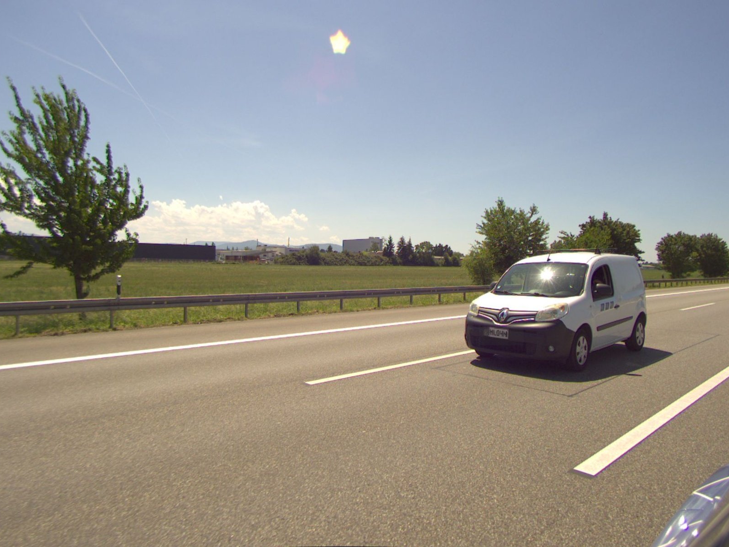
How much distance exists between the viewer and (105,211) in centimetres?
1551

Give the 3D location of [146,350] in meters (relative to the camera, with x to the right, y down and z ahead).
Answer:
(-4.19, 1.43, 8.56)

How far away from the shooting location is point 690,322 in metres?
13.1

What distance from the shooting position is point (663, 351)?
27.4 ft

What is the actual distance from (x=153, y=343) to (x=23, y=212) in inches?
395

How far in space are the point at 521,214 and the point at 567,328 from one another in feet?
99.0

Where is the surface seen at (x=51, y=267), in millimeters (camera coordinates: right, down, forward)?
(-10826, -180, 15186)

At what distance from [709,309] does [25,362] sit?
20.8 metres

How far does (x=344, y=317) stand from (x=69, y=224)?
9.92m

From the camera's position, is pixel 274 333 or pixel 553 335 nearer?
pixel 553 335

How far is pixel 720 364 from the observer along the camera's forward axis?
7.37m

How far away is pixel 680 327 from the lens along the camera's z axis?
1205 centimetres

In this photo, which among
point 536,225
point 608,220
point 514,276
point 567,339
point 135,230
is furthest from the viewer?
point 608,220

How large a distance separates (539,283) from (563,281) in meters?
0.45

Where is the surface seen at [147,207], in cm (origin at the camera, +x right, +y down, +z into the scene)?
(-855, -252, 1748)

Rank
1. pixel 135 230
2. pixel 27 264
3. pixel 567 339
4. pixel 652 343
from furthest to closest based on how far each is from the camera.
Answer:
pixel 135 230
pixel 27 264
pixel 652 343
pixel 567 339

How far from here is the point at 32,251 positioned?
1462cm

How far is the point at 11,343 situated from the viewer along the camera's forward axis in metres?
8.87

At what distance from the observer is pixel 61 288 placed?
38.6 metres

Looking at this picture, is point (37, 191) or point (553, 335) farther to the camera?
point (37, 191)

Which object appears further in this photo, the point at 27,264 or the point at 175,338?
the point at 27,264

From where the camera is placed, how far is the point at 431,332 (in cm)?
1069

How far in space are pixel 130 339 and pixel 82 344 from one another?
92cm
